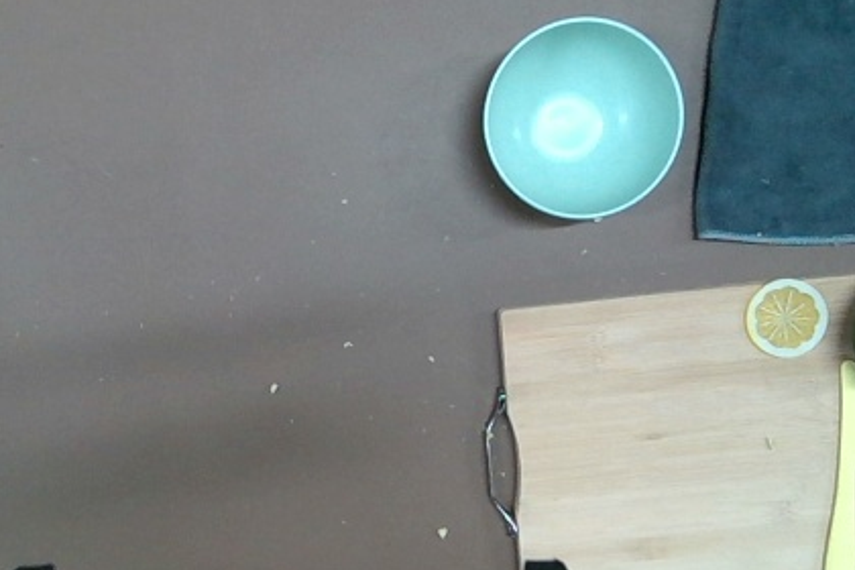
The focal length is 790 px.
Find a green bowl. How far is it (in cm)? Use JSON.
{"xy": [583, 117], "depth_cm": 56.6}
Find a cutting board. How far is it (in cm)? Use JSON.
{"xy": [674, 446], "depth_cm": 58.6}
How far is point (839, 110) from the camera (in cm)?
56.4
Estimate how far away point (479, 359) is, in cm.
59.5
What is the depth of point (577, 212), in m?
0.544
